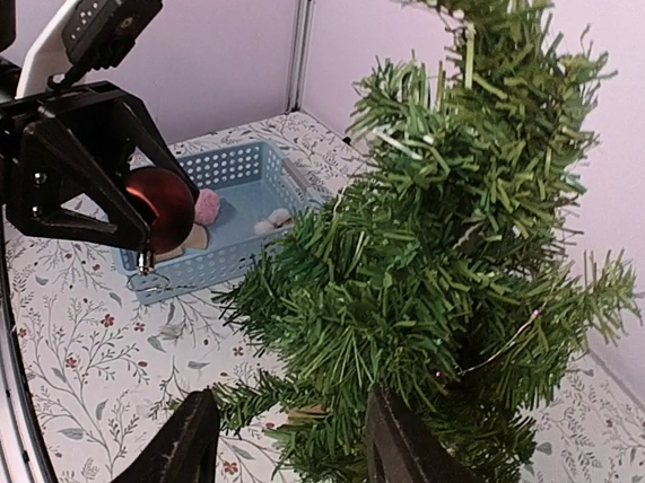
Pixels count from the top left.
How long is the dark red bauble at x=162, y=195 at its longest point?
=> 43 mm
